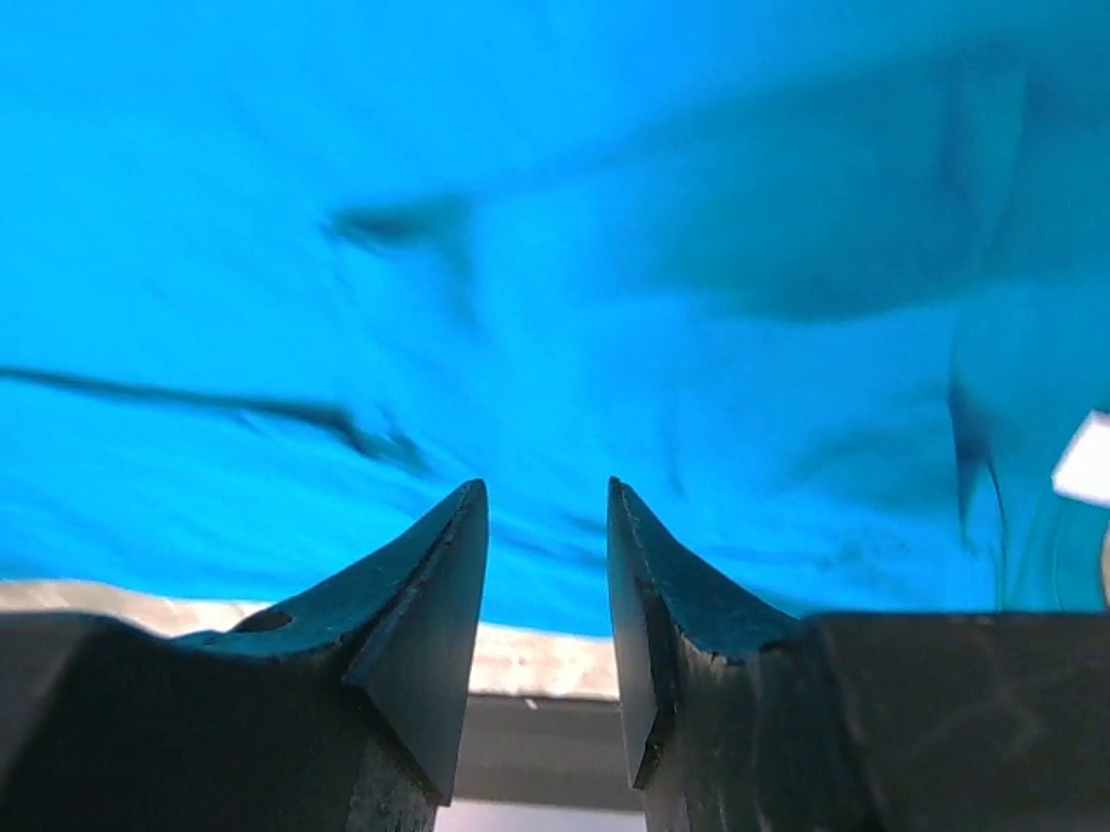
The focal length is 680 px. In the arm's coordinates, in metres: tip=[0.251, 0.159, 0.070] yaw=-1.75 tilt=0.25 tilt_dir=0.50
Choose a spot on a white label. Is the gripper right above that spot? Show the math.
White label: at (1081, 477)
Where the gripper would land: (585, 347)
Offset right in the image ≈ 0.146 m
Offset up in the image ≈ -0.032 m
Image right, in the arm's axes = (cos(yaw), sin(yaw)) = (cos(-1.75), sin(-1.75)) = (-0.178, -0.984)
Image up, in the arm's axes = (-sin(yaw), cos(yaw)) = (0.984, -0.178)
Move = offset right × image right + offset up × image up = 0.146 × (-0.178, -0.984) + (-0.032) × (0.984, -0.178) = (-0.057, -0.138) m
Goal = tip + move = (0.251, 0.159) + (-0.057, -0.138) = (0.194, 0.021) m
Length of the move = √((-0.057)² + (-0.138)²) = 0.149 m
Lined up (within 0.02 m)? 0.149 ≥ 0.02, so no
